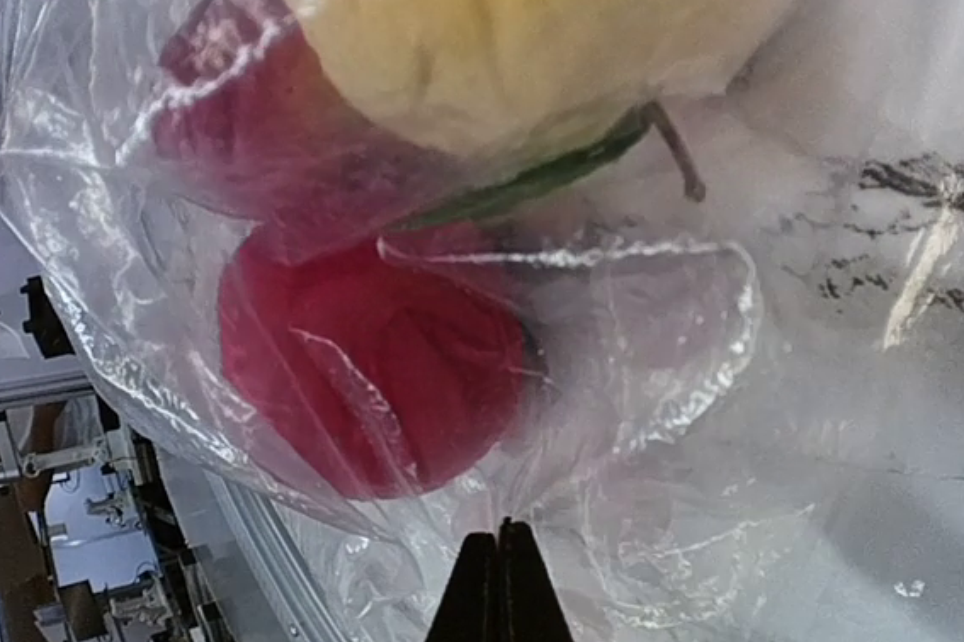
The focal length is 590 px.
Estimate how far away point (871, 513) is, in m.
0.079
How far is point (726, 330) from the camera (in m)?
0.100
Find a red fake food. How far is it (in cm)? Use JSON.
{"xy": [383, 366], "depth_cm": 11.0}
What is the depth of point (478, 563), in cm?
8.0
